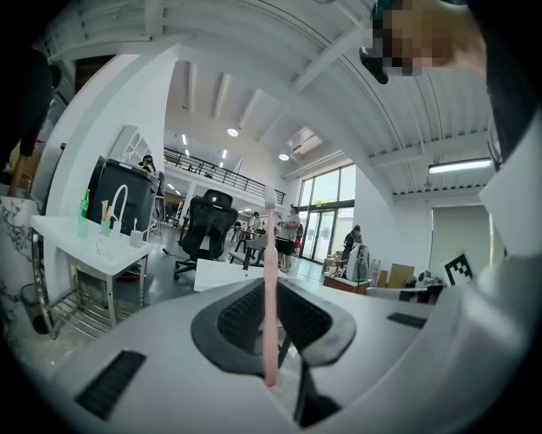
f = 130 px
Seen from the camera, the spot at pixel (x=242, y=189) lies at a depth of 669.6 cm.
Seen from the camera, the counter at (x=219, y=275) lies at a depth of 69.0 cm.
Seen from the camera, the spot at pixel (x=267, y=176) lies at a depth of 751.4 cm.
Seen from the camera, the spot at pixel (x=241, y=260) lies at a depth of 135.4 cm.
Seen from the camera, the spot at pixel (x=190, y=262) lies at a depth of 147.9 cm.
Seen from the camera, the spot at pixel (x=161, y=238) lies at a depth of 252.2 cm.
